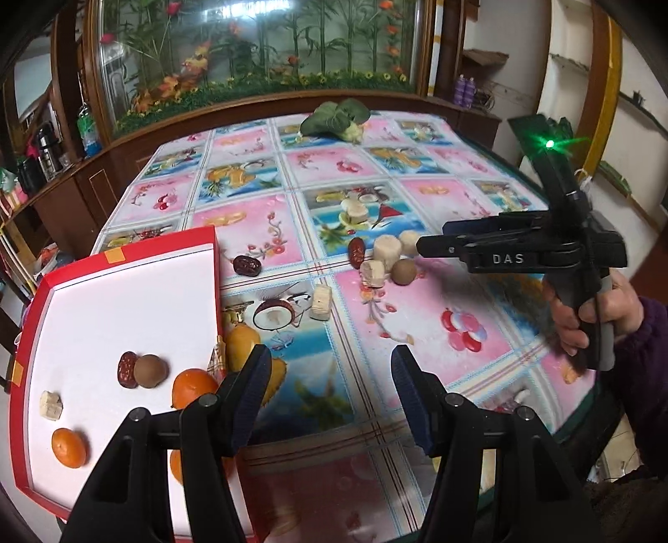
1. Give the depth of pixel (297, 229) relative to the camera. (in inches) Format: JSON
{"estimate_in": 10.7}
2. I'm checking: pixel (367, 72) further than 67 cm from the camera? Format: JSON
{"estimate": true}
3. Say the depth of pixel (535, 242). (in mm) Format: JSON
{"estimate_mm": 116}
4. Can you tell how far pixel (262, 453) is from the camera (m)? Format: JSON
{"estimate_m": 0.131}
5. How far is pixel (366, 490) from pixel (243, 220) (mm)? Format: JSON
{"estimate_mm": 283}
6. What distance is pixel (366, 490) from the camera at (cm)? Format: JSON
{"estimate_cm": 11.6}
